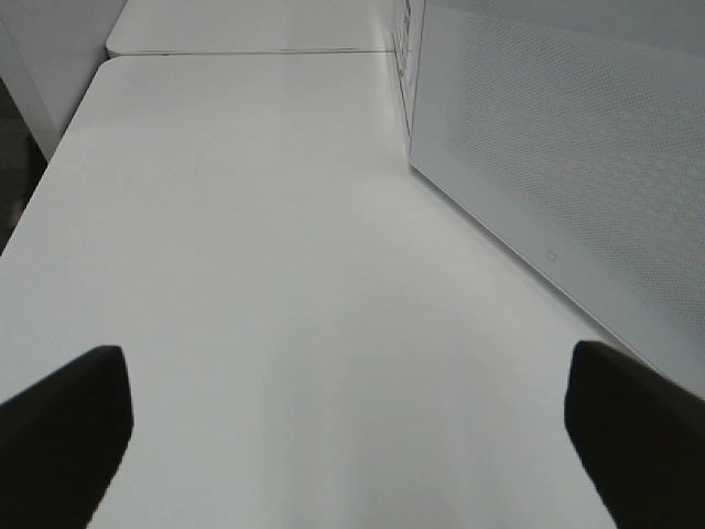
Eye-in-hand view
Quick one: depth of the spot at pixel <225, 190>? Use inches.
21.0 in
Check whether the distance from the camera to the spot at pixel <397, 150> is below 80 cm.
yes
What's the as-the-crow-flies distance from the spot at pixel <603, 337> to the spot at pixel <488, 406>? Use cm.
11.1 cm
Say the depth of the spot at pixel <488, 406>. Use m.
0.382 m
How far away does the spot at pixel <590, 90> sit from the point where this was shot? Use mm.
331 mm
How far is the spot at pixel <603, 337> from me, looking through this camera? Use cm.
41.8 cm
